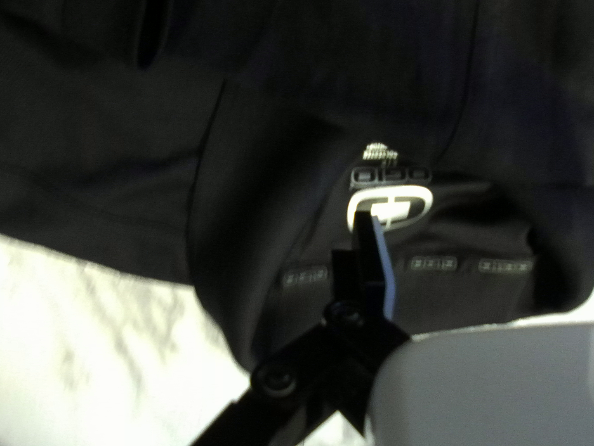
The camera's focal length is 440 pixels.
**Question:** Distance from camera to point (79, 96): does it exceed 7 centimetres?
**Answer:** yep

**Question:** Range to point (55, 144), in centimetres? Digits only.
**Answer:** 19.0

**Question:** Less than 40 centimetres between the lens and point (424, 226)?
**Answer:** yep

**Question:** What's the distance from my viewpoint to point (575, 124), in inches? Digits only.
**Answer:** 6.4

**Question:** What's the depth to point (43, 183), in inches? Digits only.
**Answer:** 7.8

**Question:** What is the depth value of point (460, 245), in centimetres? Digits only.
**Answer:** 20.7

